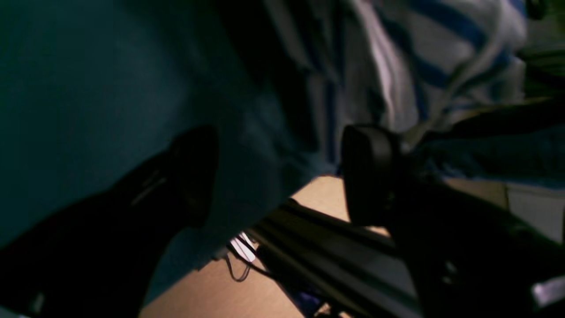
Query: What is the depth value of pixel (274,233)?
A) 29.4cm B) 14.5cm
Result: A
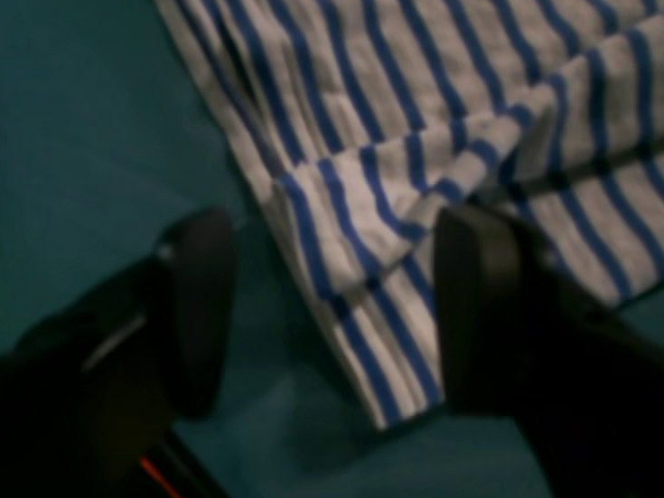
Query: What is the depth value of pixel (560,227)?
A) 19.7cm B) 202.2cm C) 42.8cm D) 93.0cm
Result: A
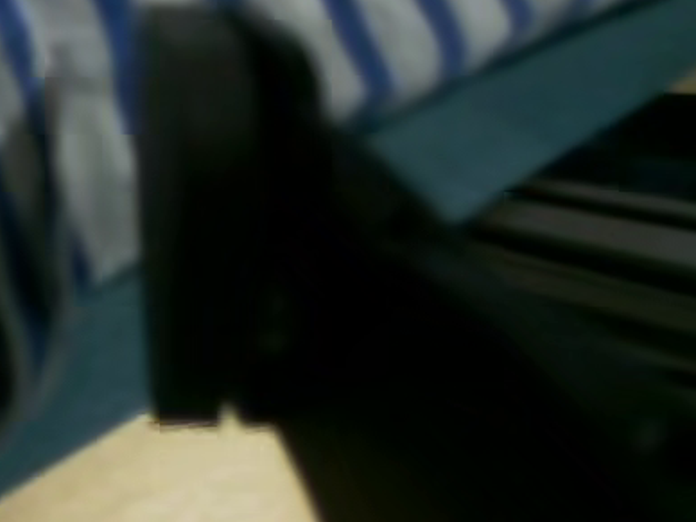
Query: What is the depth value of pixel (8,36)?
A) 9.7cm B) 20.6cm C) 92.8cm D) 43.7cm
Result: A
